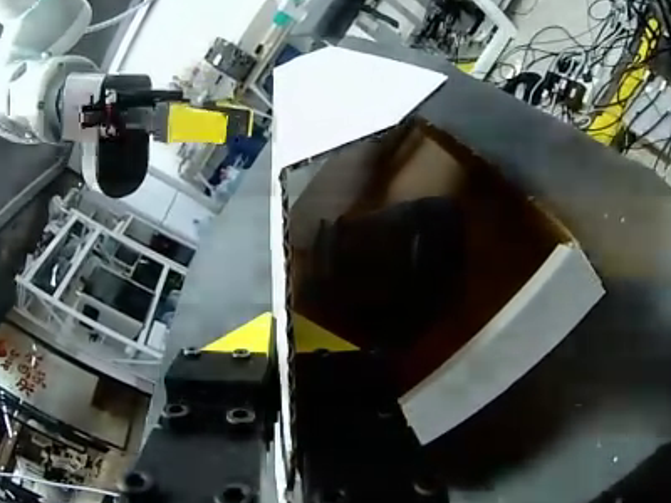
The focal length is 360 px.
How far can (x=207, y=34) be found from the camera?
12.731 feet

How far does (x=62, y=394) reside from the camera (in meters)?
2.663

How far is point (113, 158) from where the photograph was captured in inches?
10.07

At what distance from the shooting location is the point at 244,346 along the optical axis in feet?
0.317

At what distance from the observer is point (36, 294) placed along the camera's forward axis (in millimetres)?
2197

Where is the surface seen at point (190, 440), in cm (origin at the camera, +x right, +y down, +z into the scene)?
(-2.8, 4.2, 6.3)

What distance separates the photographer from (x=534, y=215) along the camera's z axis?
126 millimetres

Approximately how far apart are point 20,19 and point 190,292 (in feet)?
1.903

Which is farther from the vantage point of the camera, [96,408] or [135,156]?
[96,408]

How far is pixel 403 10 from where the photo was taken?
1919 millimetres

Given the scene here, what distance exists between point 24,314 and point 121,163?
3548 millimetres

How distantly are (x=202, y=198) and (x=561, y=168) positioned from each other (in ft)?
16.215

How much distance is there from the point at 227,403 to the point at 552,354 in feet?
0.337

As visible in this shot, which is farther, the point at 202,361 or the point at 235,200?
the point at 235,200

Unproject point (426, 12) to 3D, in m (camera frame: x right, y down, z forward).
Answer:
(0.610, -1.390, 1.732)

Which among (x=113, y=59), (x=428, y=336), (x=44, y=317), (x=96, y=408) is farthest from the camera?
(x=113, y=59)

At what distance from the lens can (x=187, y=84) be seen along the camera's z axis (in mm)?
4260

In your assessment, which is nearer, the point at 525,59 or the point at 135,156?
the point at 135,156

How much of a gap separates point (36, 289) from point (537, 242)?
3.308 meters

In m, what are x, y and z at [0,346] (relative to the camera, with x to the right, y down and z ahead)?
(-3.013, 1.110, 2.128)

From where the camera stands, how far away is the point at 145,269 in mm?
3462

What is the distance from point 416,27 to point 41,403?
4.667m

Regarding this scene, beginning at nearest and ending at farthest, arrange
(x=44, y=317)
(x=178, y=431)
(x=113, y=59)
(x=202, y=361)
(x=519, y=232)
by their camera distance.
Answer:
(x=178, y=431)
(x=202, y=361)
(x=519, y=232)
(x=44, y=317)
(x=113, y=59)
